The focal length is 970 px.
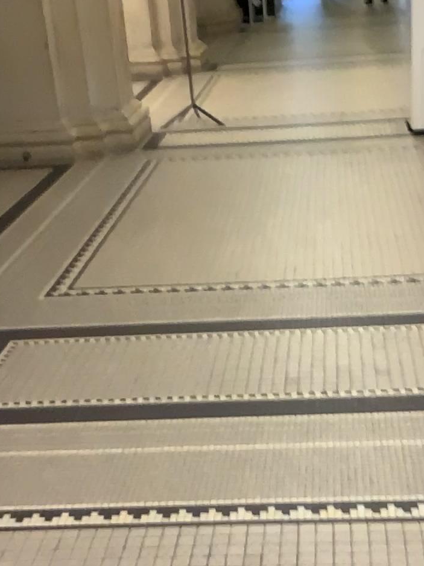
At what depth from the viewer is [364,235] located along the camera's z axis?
4.45 metres

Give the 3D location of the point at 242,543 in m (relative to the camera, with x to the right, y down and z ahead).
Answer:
(0.07, 0.64, 2.35)

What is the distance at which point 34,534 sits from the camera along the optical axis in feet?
8.17

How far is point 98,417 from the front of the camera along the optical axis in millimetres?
3063

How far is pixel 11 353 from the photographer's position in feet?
11.7

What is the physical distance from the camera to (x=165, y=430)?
116 inches

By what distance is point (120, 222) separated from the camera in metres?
4.88

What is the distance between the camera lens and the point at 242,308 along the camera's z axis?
3780 mm

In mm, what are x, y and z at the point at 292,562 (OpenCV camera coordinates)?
(191, 664, 2275)

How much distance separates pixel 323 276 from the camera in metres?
4.01

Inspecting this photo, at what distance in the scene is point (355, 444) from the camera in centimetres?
276
